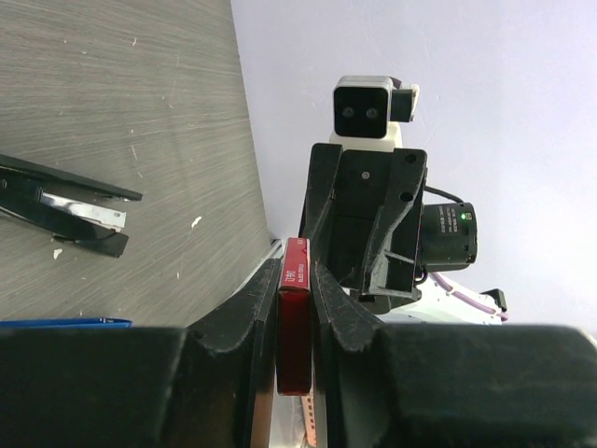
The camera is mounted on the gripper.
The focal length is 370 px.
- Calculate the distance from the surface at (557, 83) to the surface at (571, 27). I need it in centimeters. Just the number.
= 9.1
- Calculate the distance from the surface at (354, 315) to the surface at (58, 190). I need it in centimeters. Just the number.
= 30.9
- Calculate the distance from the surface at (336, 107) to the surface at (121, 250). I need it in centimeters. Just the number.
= 25.3
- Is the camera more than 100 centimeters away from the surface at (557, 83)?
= no
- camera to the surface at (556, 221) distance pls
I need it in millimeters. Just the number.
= 757
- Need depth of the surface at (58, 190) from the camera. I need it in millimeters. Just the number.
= 304
